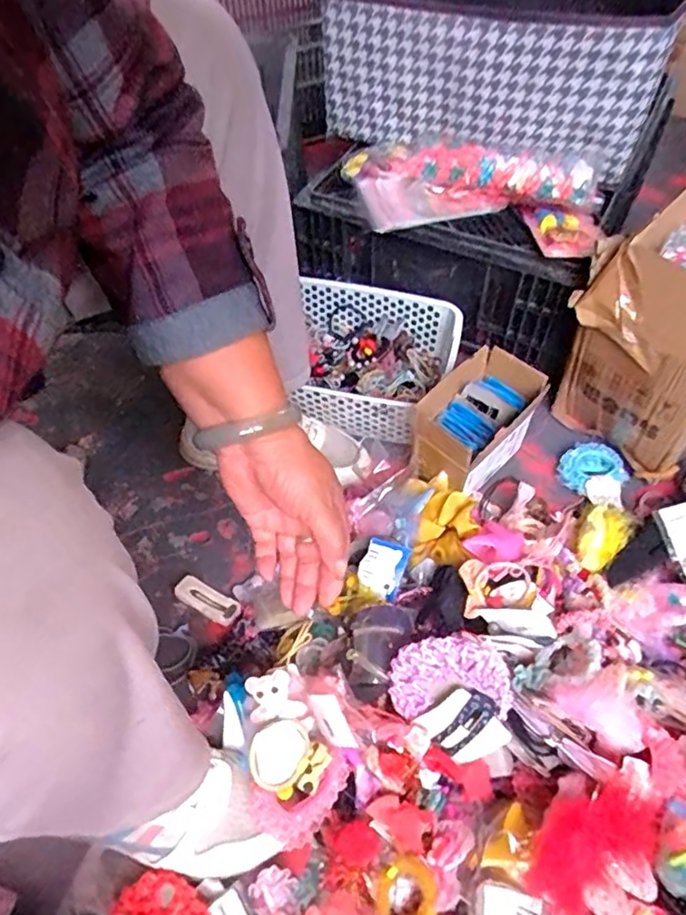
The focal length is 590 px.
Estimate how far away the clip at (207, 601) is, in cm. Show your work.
Opposite edges: (176, 584), (236, 618)
Actual size ≈ 7.5 cm
Size in pixels = sqrt((236 - 176)^2 + (618 - 584)^2) = 69 px
Distance = focal length * actual size / size in pixels = 590 * 7.5 / 69 = 64.1 cm
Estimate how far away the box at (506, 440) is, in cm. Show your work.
Opposite edges: (496, 346), (429, 480)
Actual size ≈ 17.4 cm
Size in pixels = sqrt((496 - 429)^2 + (480 - 346)^2) = 150 px
Distance = focal length * actual size / size in pixels = 590 * 17.4 / 150 = 68.4 cm
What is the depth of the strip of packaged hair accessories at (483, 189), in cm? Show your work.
Opposite edges: (341, 175), (593, 211)
Actual size ≈ 31.7 cm
Size in pixels = sqrt((593 - 341)^2 + (211 - 175)^2) = 255 px
Distance = focal length * actual size / size in pixels = 590 * 31.7 / 255 = 73.3 cm
